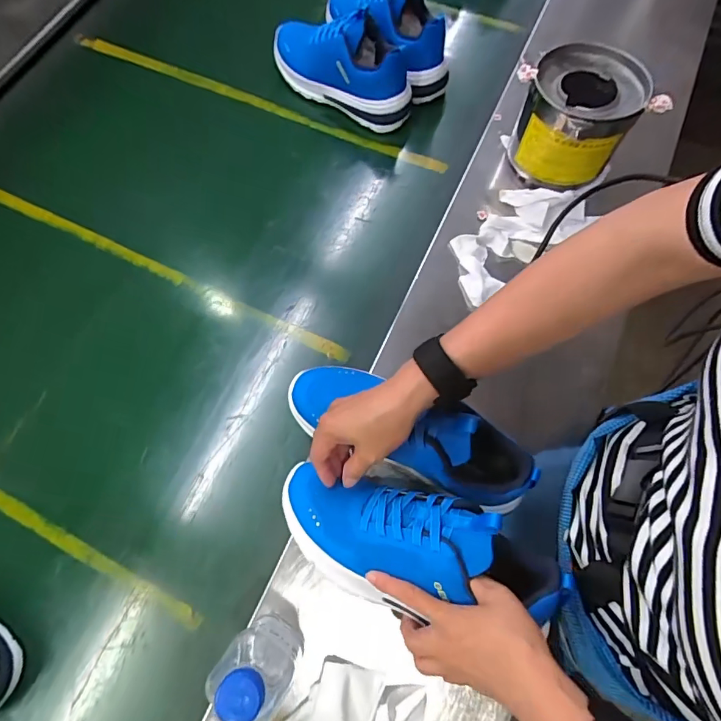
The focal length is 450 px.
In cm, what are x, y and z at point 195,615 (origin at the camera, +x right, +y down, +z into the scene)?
(-17.8, 27.7, 45.7)

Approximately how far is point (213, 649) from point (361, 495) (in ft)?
0.775

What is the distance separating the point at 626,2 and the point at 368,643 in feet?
4.664

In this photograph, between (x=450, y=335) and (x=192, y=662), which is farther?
(x=192, y=662)

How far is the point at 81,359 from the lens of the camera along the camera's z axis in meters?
0.667

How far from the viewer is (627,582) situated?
0.315 metres

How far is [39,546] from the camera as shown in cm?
47.9

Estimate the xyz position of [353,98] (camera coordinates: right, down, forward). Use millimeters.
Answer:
(-13, -401, 727)

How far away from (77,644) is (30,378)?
1.262 feet

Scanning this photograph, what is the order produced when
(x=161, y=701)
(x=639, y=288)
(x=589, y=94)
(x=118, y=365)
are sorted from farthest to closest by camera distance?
(x=118, y=365), (x=589, y=94), (x=161, y=701), (x=639, y=288)

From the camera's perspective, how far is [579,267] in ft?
0.995

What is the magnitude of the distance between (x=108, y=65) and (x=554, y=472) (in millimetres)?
932

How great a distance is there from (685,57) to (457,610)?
1476 mm

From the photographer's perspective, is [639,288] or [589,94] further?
[589,94]

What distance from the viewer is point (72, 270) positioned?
64.4cm

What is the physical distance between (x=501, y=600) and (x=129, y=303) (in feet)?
2.013

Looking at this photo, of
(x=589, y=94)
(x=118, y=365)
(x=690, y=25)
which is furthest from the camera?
(x=690, y=25)

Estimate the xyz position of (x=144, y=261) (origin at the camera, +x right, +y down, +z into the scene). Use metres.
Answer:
(-0.307, -0.137, 0.632)

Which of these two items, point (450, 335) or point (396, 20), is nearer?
point (450, 335)

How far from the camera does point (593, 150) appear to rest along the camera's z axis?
598 mm

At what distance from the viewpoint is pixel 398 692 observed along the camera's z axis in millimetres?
407

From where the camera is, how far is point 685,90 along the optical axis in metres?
1.254

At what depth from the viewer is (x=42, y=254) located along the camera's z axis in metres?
0.645
